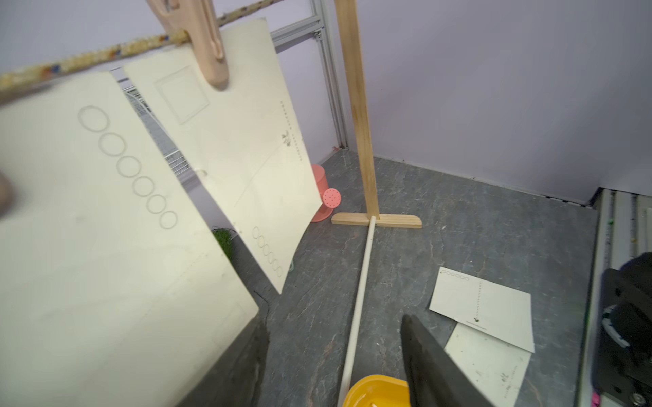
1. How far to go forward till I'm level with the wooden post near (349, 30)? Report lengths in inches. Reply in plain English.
In the gripper's forward direction, the gap from the tips to the wooden post near (349, 30) measures 12.1 in.
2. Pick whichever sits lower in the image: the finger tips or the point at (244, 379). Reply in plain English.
The point at (244, 379) is lower in the image.
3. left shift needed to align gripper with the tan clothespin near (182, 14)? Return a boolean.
true
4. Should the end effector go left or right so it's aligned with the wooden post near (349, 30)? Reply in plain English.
To center on the wooden post near (349, 30), the arm must translate right.
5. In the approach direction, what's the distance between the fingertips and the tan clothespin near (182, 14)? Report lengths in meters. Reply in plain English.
To be level with the tan clothespin near (182, 14), the gripper must still advance 0.058 m.
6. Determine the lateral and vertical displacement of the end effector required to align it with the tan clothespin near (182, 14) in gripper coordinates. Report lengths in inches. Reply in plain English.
Aligning the claw with the tan clothespin near (182, 14) in the end effector's frame takes 2.5 in left and 4.3 in up.
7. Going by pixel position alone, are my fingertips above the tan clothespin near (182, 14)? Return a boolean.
False.
